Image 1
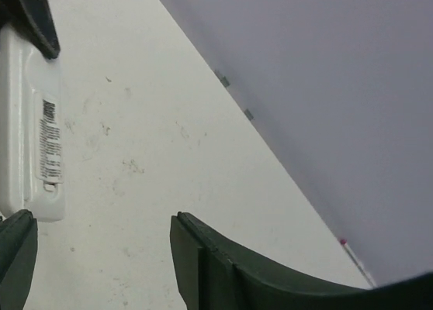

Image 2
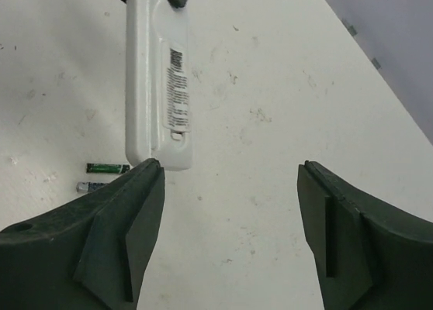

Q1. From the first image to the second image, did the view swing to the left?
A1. Yes.

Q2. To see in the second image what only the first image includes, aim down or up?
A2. Up.

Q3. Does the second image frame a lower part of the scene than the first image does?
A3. Yes.

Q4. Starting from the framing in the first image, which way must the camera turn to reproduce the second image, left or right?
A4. Left.

